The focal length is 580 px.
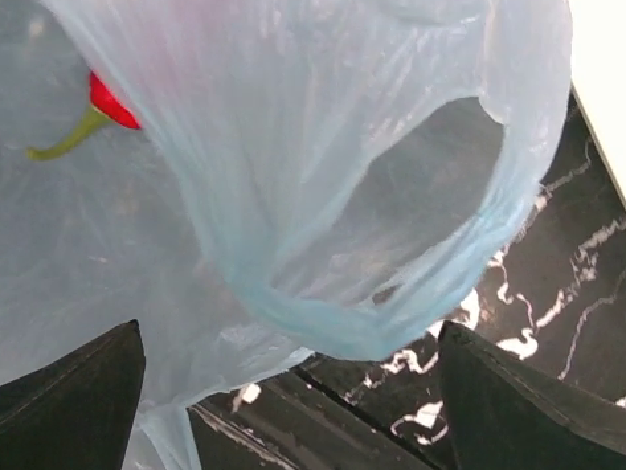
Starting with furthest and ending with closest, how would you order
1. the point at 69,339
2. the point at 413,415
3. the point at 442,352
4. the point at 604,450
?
the point at 413,415 > the point at 69,339 > the point at 442,352 > the point at 604,450

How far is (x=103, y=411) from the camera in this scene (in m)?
0.115

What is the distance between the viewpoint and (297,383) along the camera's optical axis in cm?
38.6

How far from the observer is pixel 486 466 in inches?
4.32

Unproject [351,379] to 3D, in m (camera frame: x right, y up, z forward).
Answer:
(0.025, -0.096, 0.377)

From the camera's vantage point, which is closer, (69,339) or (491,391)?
(491,391)

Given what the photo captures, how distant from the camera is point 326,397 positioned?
386mm

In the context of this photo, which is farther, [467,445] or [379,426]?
[379,426]

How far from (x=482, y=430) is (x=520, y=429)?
20 millimetres

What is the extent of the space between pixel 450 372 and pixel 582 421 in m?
0.052

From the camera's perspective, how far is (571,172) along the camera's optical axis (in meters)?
0.328

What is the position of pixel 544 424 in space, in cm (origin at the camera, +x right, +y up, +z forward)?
(3.4, -2.8, 8.4)

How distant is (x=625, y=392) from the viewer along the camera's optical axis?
358mm

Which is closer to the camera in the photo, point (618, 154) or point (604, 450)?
point (604, 450)

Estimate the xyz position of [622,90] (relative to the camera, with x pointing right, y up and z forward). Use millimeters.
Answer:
(164, 76, 311)

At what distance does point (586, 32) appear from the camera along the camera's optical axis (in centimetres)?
30.5

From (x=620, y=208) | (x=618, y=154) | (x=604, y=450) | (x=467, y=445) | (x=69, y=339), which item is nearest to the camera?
(x=604, y=450)

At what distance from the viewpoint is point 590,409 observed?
8.9 cm

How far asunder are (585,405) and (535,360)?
0.290 m

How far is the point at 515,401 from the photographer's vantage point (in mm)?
96

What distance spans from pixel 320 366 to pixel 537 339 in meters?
0.137

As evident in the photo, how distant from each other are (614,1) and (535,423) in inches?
11.22

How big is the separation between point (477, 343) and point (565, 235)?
0.239 metres
